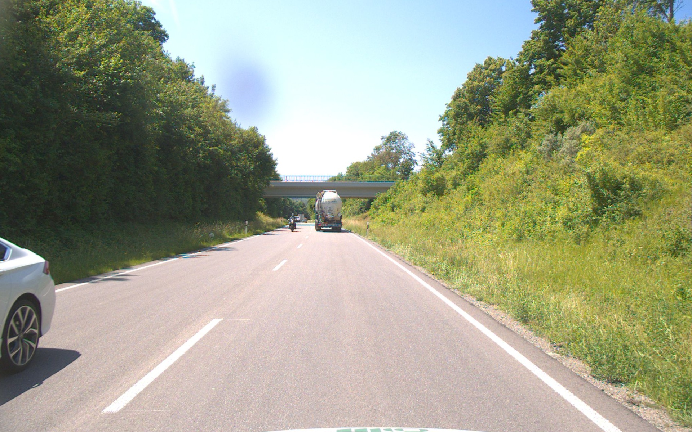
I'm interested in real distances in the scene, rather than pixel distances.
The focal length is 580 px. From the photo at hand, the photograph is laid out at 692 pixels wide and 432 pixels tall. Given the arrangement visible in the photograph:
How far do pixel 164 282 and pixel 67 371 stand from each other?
25.2 ft

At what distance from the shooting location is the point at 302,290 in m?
11.8

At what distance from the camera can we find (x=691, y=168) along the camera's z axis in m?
15.2

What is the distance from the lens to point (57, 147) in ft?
68.4

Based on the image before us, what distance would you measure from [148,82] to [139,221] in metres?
7.34

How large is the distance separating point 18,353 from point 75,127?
1969 cm

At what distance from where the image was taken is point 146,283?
13.3 metres

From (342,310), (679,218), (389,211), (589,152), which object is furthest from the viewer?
(389,211)

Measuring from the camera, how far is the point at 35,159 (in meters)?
19.6

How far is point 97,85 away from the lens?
75.7ft

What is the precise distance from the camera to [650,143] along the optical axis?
21.4 metres

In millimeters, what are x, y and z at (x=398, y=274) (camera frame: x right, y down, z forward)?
(1254, 1589, 15710)

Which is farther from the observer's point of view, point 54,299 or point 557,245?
point 557,245

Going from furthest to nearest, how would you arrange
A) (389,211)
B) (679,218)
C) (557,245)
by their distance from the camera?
1. (389,211)
2. (557,245)
3. (679,218)

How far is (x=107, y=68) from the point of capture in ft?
77.2

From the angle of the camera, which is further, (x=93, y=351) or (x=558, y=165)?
(x=558, y=165)

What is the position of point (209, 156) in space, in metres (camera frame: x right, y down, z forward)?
(-11.93, -4.50, 48.96)

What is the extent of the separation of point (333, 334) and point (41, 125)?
16897 mm

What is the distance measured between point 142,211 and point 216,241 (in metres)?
4.33

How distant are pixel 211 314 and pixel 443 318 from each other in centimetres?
351

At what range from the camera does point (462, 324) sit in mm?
8365

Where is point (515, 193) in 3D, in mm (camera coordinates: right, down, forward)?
(8581, -954, 30433)
